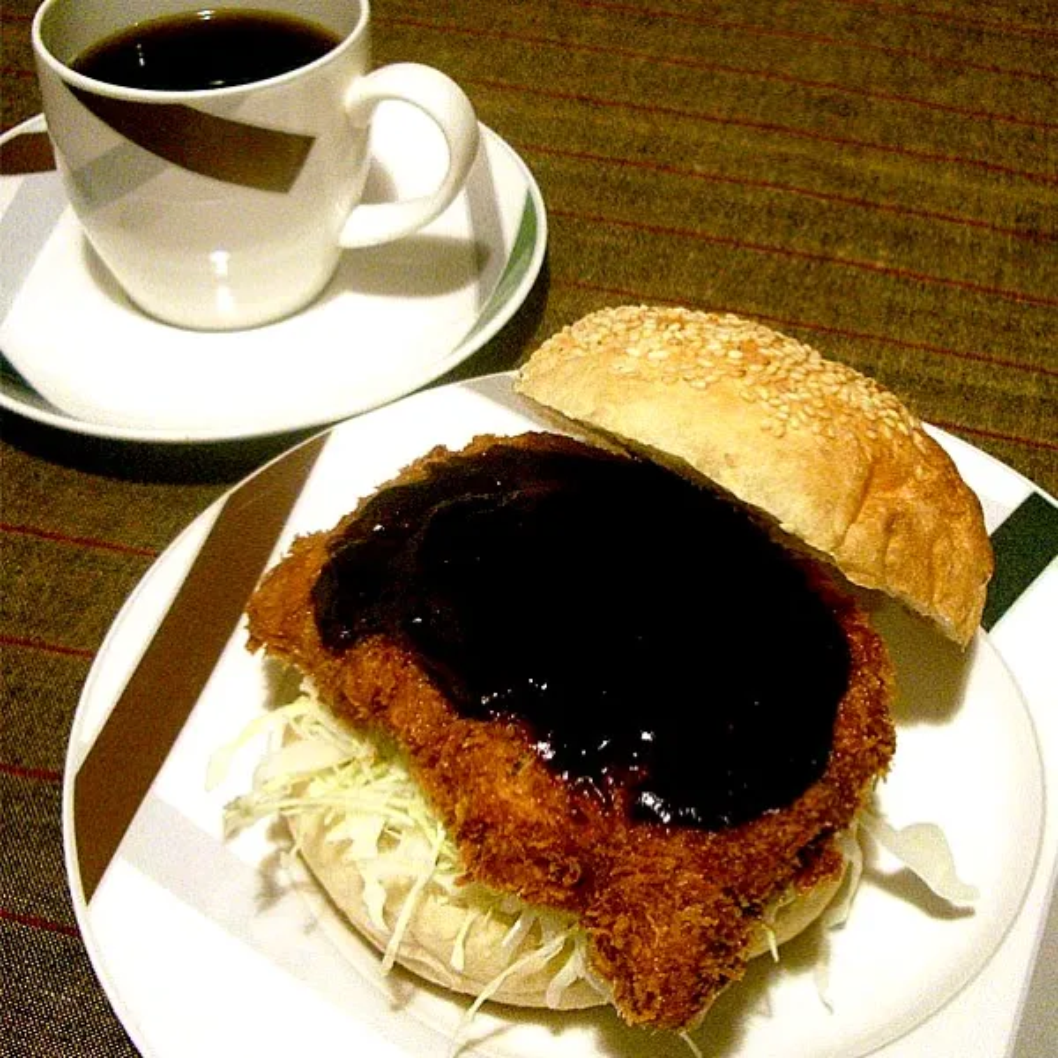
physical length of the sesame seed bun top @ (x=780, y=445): 0.09 meters.
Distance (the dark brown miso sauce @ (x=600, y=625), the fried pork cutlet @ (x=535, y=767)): 0.03 meters.
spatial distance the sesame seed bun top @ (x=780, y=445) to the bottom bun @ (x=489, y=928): 0.10 meters.
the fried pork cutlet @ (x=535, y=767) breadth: 0.11 meters.
